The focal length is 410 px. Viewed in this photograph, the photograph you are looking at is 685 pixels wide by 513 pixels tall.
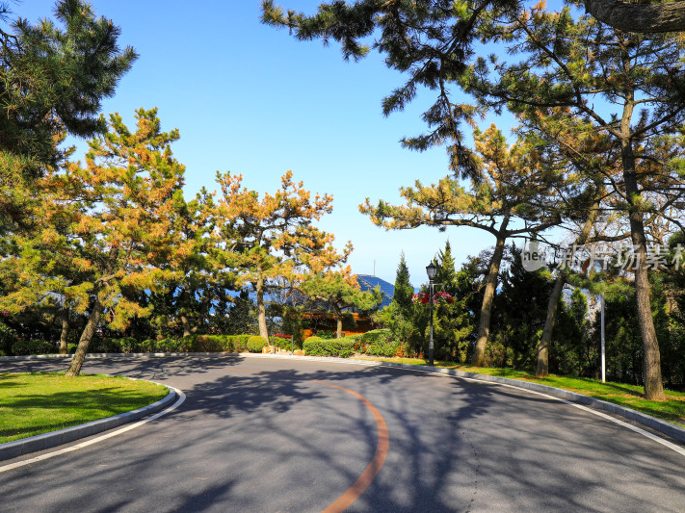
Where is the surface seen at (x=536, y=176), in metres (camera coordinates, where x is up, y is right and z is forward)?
(2.94, 7.12, 15.03)

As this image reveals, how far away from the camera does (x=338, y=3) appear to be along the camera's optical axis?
19.8 ft

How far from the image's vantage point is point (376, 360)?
767 inches

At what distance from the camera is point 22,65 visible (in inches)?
228

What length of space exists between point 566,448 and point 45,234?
52.2ft

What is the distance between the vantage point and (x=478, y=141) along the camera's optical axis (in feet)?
52.8

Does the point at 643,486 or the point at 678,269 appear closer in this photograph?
the point at 643,486

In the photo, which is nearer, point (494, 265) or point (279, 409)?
point (279, 409)

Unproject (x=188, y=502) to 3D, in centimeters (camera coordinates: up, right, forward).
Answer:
(-218, -136, 367)

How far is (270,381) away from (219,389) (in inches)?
70.1

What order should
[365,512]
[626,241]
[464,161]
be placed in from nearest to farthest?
[365,512] < [464,161] < [626,241]

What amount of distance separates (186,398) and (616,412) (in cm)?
913

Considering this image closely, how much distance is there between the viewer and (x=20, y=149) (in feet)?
21.9

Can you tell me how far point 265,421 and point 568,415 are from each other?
5598 millimetres

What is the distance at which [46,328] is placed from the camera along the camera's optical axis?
24536 mm

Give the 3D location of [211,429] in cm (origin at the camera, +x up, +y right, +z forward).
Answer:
(-269, -203, 644)

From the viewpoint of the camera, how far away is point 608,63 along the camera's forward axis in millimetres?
10195

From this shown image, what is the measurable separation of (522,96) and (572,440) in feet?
24.4

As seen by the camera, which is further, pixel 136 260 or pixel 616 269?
pixel 136 260

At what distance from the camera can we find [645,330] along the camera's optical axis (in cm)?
973

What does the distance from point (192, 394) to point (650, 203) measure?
11.8 meters

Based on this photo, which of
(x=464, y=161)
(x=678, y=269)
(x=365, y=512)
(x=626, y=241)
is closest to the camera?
(x=365, y=512)

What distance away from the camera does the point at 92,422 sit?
6.48 m
